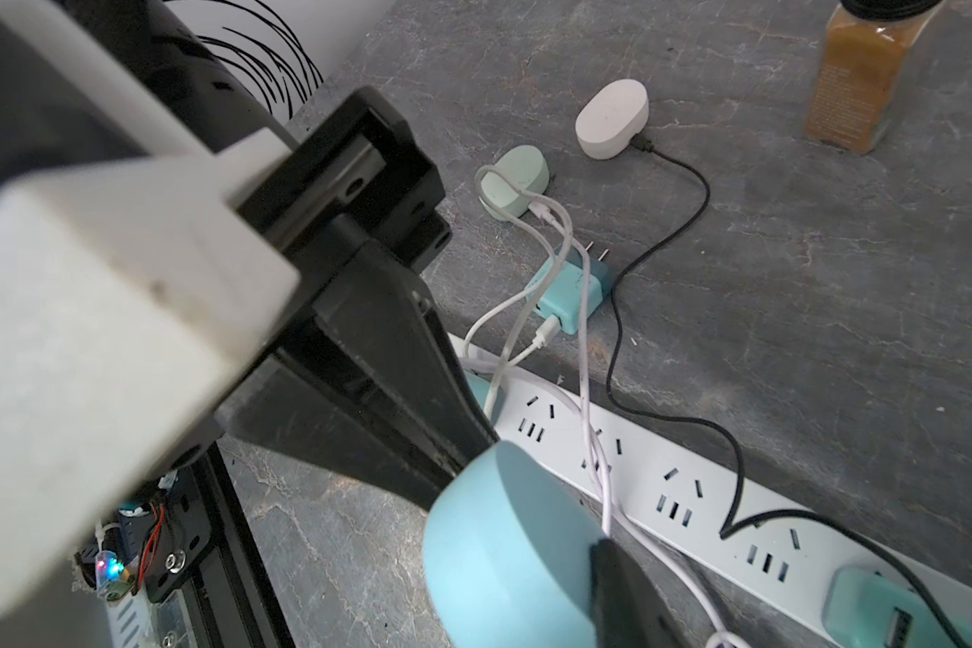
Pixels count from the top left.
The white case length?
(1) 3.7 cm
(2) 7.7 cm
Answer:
2
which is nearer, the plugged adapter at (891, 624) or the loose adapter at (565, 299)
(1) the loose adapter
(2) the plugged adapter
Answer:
2
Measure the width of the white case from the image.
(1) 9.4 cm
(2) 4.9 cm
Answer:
2
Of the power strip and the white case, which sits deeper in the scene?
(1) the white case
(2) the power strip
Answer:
1
